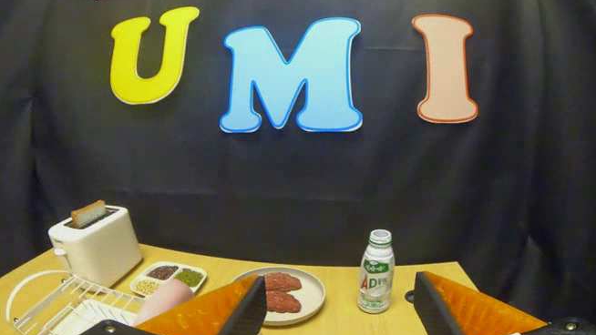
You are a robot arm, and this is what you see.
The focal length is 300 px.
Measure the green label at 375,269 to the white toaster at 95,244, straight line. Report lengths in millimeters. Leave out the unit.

572

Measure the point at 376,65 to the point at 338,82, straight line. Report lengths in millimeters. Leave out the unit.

97

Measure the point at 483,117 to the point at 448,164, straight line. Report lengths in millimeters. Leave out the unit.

158

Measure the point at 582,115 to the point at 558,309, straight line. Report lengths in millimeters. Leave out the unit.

585

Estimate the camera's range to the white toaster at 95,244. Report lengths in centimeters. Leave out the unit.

51.3

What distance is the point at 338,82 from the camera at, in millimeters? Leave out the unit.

628

